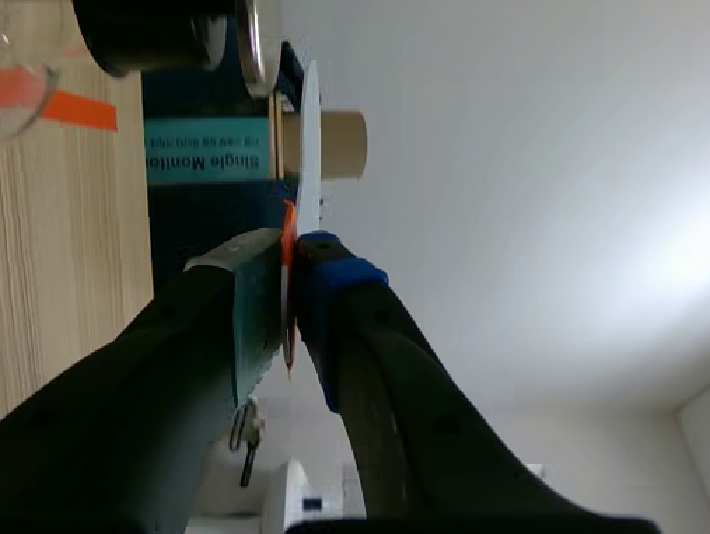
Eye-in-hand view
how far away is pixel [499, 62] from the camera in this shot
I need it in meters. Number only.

0.98

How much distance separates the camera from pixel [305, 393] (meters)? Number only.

2.28

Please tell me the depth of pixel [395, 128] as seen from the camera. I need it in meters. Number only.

1.11

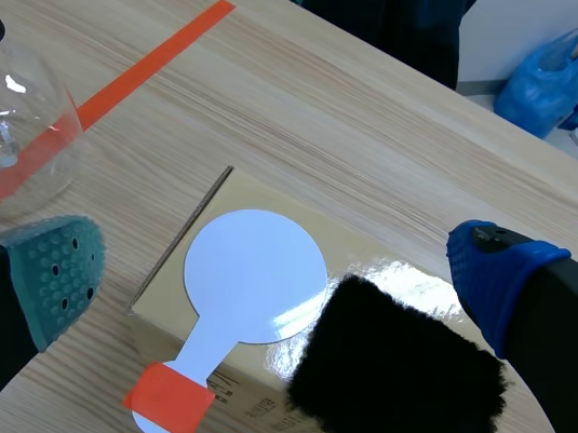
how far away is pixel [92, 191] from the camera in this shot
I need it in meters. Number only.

0.33

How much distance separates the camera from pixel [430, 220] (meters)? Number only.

0.39

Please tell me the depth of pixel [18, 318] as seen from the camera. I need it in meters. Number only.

0.09

